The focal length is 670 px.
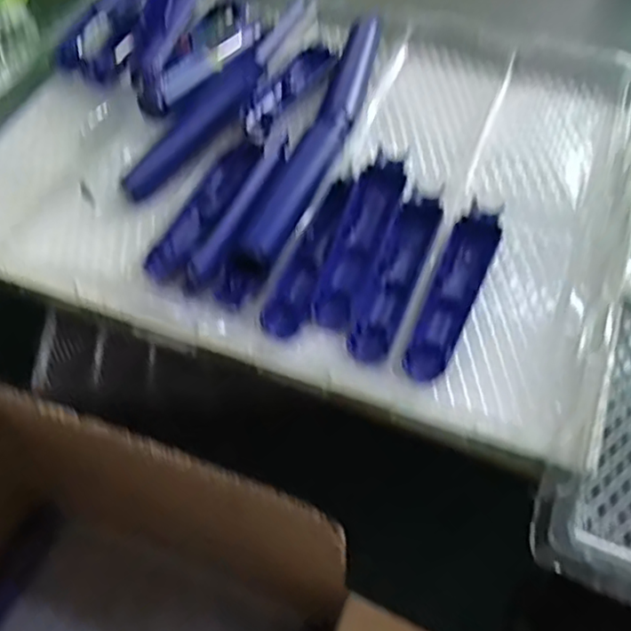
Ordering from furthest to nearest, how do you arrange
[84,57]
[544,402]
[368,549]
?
1. [368,549]
2. [84,57]
3. [544,402]

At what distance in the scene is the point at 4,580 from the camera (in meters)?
0.710

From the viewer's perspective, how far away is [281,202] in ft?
1.770

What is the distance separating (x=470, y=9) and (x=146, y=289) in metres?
1.089

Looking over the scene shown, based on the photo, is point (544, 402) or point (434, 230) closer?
point (544, 402)

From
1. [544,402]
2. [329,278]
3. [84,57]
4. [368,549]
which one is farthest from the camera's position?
[368,549]

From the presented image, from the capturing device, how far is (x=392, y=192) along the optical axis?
552 mm

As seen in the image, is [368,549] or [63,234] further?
[368,549]

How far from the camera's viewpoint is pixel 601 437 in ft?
1.455

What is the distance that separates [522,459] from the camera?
1.465ft

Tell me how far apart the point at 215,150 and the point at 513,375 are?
309 mm

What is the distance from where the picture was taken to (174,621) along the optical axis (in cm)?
67.2

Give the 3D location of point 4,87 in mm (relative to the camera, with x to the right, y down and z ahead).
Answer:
(-298, -218, 645)

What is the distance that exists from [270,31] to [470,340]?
1.276ft

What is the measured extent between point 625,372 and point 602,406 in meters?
0.035

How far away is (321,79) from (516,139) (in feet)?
0.639

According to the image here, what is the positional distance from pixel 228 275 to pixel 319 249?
0.074 meters

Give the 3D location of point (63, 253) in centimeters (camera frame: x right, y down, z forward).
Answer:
(-19.7, -4.8, 52.6)

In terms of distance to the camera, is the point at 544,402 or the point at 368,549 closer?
the point at 544,402

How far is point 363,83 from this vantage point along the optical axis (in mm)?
660

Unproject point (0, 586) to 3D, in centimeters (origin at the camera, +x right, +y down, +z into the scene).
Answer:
(-33.1, 28.5, 70.8)

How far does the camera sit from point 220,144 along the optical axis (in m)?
0.582

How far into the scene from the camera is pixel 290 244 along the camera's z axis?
1.707 feet
